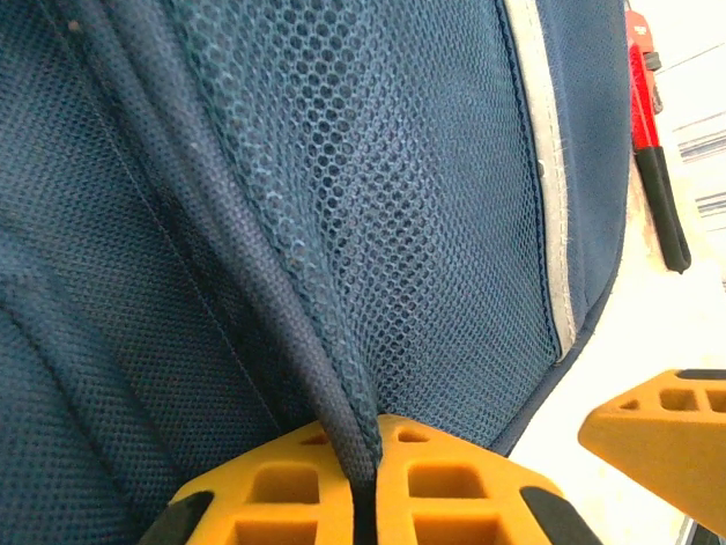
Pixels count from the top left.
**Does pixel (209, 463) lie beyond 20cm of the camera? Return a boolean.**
False

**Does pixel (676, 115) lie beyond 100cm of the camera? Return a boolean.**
False

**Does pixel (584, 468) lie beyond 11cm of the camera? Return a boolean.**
True

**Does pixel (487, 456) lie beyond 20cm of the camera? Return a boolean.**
False

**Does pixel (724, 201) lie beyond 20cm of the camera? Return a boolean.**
True

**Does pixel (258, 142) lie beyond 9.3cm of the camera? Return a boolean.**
False

